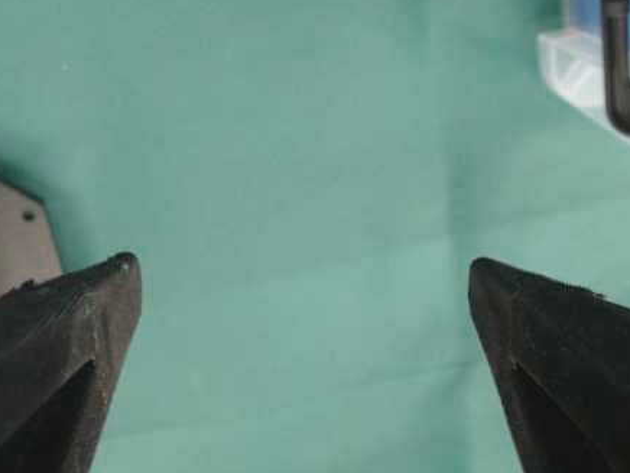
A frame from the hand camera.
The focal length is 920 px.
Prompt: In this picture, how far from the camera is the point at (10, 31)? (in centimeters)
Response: 37.9 centimeters

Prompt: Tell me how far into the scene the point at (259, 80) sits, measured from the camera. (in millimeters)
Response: 405 millimeters

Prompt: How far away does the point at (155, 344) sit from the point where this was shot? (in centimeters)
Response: 44.6 centimeters

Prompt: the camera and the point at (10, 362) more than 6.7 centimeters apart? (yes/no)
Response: Yes

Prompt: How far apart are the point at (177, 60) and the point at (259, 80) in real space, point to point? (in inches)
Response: 1.5 inches

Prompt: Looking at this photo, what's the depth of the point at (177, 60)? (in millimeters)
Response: 395 millimeters

